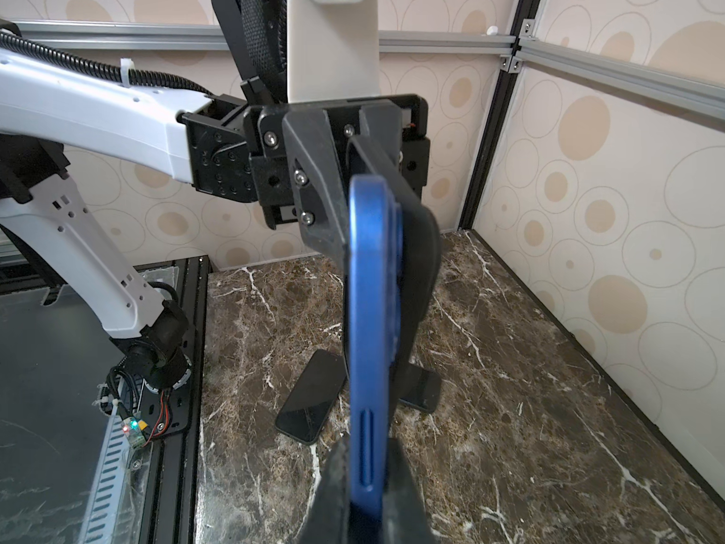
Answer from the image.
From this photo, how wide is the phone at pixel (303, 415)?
Something like 0.072 m.

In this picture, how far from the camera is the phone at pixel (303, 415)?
Estimated at 0.501 m.

